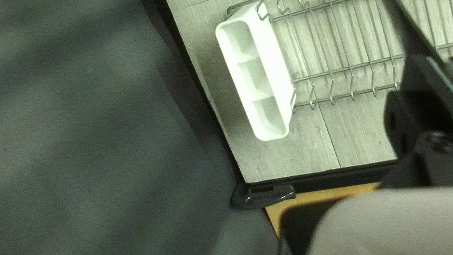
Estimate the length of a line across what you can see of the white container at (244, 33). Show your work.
Actual size ≈ 16.6 cm
Edges: (237, 10), (281, 137)
Apparent size = sqrt((281 - 237)^2 + (137 - 10)^2) = 134 px
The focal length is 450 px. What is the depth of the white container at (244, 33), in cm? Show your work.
Distance = focal length * actual size / apparent size = 450 * 16.6 / 134 = 55.7 cm
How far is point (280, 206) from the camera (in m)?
0.733
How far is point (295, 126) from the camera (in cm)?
66.0
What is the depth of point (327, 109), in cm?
63.5
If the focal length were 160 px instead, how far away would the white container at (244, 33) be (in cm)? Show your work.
Distance = focal length * actual size / apparent size = 160 * 16.6 / 134 = 19.8 cm
